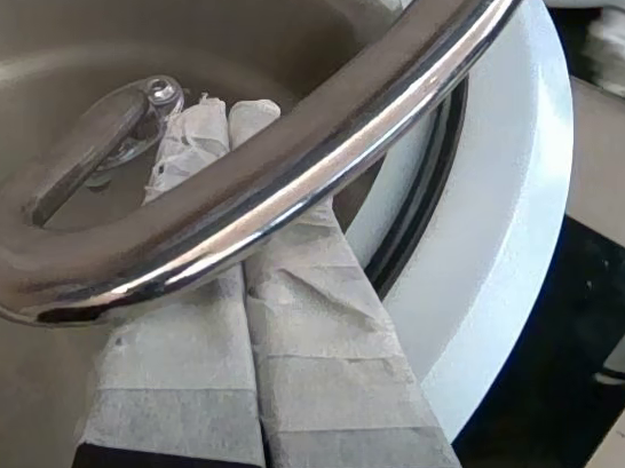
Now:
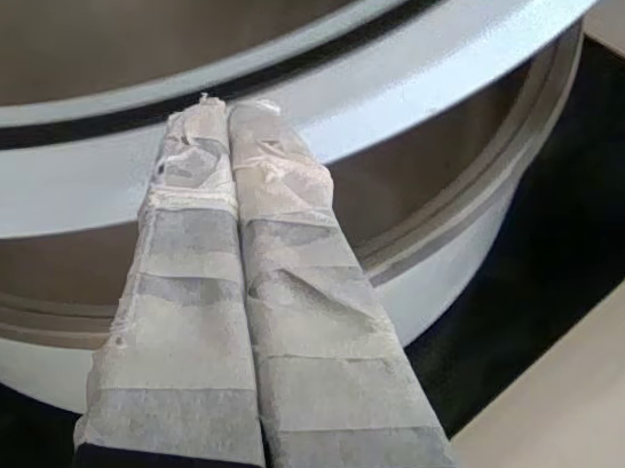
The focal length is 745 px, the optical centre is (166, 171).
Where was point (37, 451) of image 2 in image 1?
out of view
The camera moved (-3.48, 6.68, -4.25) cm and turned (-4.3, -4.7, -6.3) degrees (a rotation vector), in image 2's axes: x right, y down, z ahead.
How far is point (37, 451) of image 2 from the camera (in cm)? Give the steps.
Match in image 1: out of view, so can't triangulate
Depth by eye ≈ 30.6 cm
